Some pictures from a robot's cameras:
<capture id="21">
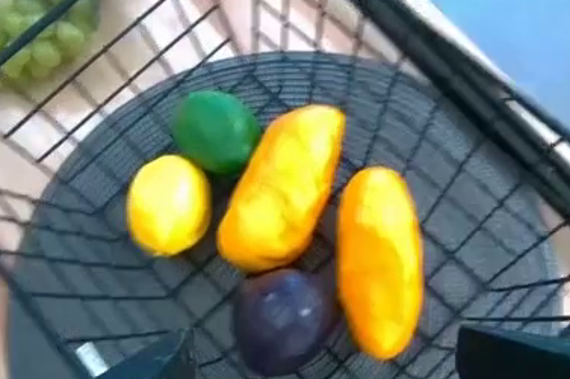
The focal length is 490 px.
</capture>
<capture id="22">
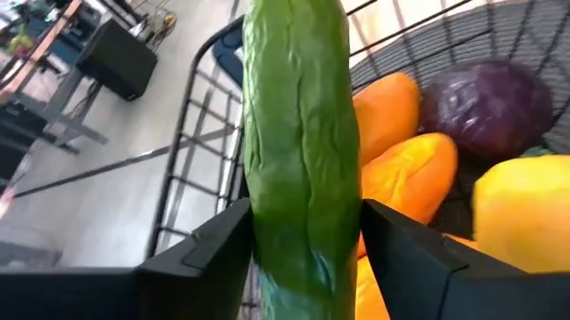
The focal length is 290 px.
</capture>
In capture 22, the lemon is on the right.
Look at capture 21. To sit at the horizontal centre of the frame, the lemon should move right.
